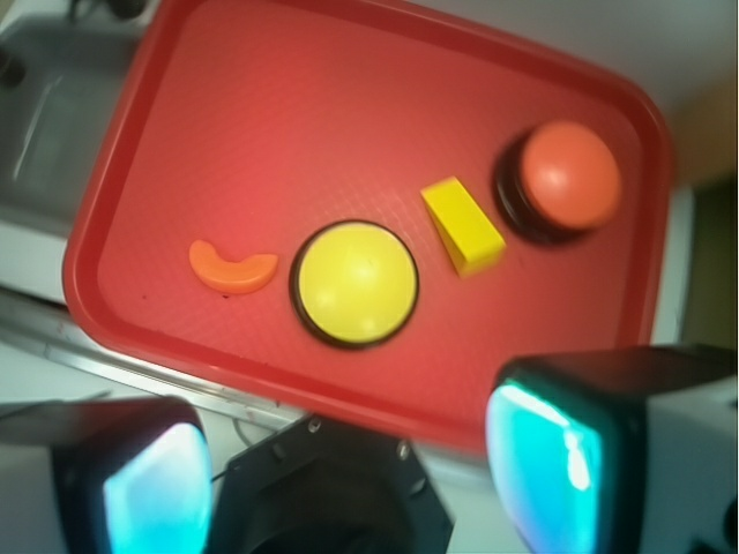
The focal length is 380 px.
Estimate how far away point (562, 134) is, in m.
0.240
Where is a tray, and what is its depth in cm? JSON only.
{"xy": [346, 68], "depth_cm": 27.9}
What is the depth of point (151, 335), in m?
0.250
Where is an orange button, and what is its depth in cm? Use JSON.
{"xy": [567, 176], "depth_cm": 23.6}
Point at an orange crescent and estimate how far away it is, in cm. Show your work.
Pixel: (232, 267)
Opposite edges: (189, 263), (271, 279)
Size in pixels = √((271 − 189)² + (279 − 263)²) = 84 px
Real size ≈ 5.5 cm
Depth = focal length × real size / size in pixels = 380 × 5.5 / 84 = 24.9 cm
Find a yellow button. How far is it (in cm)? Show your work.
Pixel: (353, 284)
Opposite edges: (355, 221), (355, 349)
Size in pixels = 349 − 221 = 128 px
Real size ≈ 7.9 cm
Depth = focal length × real size / size in pixels = 380 × 7.9 / 128 = 23.5 cm
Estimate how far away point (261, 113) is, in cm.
27.2
